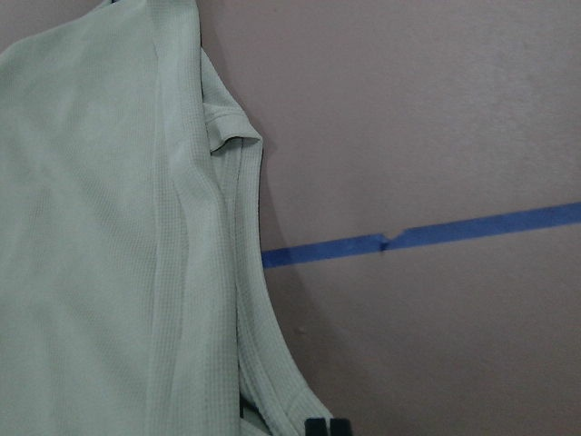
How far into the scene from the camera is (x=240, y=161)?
0.257m

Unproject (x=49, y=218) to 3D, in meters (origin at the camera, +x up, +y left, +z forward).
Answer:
(-0.001, 0.174, 0.301)

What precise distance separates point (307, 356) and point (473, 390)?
7.6 centimetres

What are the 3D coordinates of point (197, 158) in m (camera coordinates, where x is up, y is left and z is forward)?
(0.035, 0.056, 0.249)

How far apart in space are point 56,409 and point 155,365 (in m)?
0.082

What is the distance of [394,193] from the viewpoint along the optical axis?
222 mm

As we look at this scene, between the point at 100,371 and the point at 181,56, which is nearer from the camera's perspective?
the point at 100,371

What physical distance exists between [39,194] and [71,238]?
0.057 m

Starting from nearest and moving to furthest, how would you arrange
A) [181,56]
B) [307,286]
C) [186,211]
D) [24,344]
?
[307,286] < [186,211] < [24,344] < [181,56]

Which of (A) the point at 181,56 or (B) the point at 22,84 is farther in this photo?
(B) the point at 22,84

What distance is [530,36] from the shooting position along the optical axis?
0.226 meters

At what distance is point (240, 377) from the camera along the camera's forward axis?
188 millimetres

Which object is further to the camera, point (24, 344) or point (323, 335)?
point (24, 344)

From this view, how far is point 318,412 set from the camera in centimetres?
17.0

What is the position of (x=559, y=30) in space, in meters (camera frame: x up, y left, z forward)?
(0.099, -0.142, 0.221)

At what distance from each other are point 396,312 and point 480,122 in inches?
4.24

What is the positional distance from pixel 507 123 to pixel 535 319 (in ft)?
0.320

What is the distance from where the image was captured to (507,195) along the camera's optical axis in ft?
0.663

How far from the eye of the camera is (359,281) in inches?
8.39

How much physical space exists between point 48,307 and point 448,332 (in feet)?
0.796

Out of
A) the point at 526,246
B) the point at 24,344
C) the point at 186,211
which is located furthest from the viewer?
the point at 24,344

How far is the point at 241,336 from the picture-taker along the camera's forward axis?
19.8 cm

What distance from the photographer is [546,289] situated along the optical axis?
18.4 centimetres
